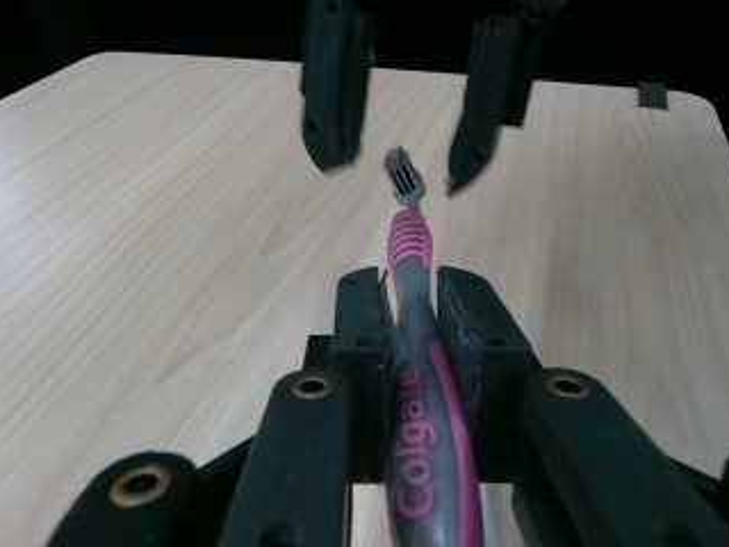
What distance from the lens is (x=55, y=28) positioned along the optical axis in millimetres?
1142

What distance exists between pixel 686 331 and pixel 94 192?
13.62 inches

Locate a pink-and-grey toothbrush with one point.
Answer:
(408,245)

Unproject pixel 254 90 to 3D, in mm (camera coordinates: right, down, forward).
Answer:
(-97, -161, 433)

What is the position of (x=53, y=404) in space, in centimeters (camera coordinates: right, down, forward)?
(-12.8, 5.4, 20.3)

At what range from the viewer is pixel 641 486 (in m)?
0.051

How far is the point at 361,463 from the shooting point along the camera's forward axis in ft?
0.251

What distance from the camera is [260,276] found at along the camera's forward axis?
0.254m

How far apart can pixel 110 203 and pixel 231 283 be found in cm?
12.1

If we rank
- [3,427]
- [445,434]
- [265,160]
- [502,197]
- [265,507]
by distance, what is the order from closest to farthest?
[265,507] → [445,434] → [3,427] → [502,197] → [265,160]

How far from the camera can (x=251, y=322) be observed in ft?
0.757

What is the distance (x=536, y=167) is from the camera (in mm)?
318

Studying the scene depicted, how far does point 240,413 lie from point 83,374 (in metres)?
0.076

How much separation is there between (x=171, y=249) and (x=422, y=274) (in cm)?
19.3

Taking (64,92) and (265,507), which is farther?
(64,92)

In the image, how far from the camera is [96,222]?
11.73 inches

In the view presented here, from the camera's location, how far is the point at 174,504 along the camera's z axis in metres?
0.054

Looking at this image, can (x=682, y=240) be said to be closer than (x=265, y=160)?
Yes
